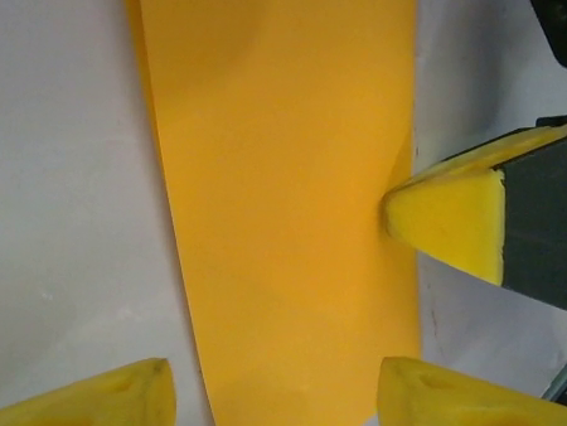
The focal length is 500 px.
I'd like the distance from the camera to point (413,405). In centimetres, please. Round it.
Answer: Around 7 cm
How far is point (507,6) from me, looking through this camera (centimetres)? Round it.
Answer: Around 21 cm
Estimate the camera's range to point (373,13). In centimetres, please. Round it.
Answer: Around 15 cm
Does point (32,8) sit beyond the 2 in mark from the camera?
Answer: Yes
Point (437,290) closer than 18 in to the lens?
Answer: Yes
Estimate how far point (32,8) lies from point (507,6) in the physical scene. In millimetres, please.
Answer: Around 193 mm
